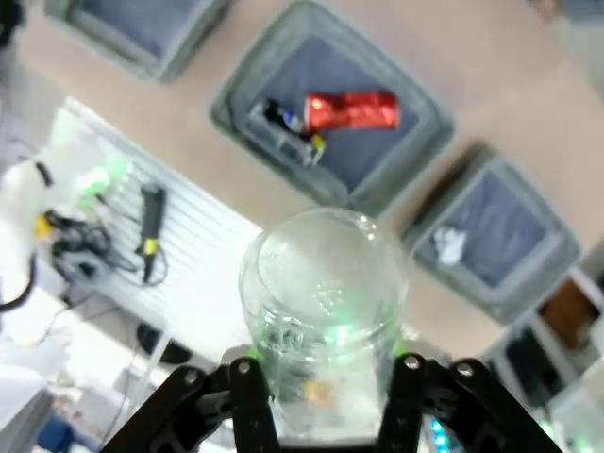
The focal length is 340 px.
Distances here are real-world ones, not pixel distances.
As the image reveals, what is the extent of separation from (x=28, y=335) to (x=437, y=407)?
1121 mm

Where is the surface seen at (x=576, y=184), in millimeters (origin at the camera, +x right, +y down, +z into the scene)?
(511, -91, 494)

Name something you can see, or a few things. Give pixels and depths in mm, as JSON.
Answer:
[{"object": "cup", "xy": [321, 316], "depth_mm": 97}]

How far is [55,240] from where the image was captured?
0.80 metres

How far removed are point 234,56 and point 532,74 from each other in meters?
0.47

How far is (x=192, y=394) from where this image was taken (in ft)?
0.33

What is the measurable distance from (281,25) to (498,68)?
33.4 centimetres

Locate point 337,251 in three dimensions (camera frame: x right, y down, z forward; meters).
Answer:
(0.012, 0.006, 0.112)

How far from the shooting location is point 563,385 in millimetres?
1090

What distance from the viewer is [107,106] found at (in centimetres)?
50.7

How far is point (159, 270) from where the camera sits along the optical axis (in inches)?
31.99

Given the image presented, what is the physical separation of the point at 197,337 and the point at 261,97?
2.281 feet

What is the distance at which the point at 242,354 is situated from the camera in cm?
13.0

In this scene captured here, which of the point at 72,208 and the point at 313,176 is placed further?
the point at 72,208

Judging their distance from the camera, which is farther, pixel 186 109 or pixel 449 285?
pixel 449 285

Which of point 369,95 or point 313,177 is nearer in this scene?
point 369,95

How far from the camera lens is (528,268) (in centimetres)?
56.5

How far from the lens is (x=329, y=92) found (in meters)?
0.47
